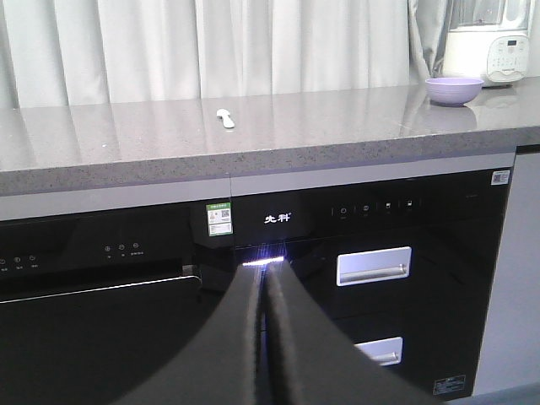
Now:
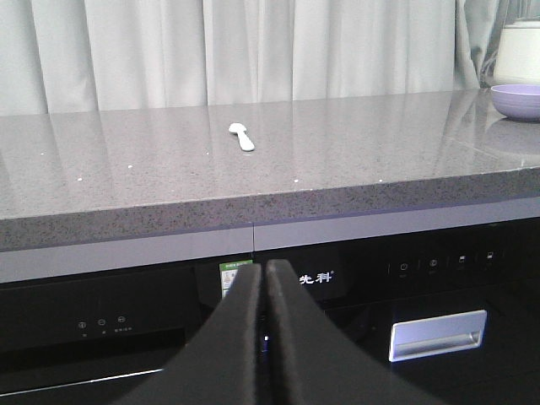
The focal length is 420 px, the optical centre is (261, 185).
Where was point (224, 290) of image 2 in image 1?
[210, 225]
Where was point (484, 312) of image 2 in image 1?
[409, 248]
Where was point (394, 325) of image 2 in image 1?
[339, 256]
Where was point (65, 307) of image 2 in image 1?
[95, 235]
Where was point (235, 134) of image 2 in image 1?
[221, 117]
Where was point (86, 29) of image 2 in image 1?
[100, 36]
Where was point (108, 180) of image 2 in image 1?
[125, 147]
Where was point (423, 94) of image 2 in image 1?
[381, 89]
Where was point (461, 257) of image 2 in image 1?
[387, 204]
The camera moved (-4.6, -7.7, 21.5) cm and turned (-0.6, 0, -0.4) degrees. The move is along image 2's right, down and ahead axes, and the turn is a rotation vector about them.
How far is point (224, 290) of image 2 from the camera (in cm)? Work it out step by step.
In image 1: (210, 225)
Lens distortion: small
With the camera's turn undone = (210, 225) rotated by (0.6, 0, 0.4) degrees = (210, 220)
Parallax in y = 220 - 290 = -70 px
Pixels from centre = 220 - 185 = 35 px
Depth = (focal length × move down - pixels from centre × move ahead) / parallax = (420 × (-7.7) - 35 × 21.5) / (-70) = (-3234 - 752.5) / (-70) = -3986.5 / (-70) = 57.0 cm
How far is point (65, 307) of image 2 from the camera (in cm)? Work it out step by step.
In image 1: (95, 235)
Lens distortion: small
With the camera's turn undone = (95, 235) rotated by (0.6, 0, 0.4) degrees = (95, 229)
Parallax in y = 229 - 307 = -78 px
Pixels from centre = 229 - 185 = 44 px
Depth = (focal length × move down - pixels from centre × move ahead) / parallax = (420 × (-7.7) - 44 × 21.5) / (-78) = (-3234 - 946) / (-78) = -4180 / (-78) = 53.6 cm
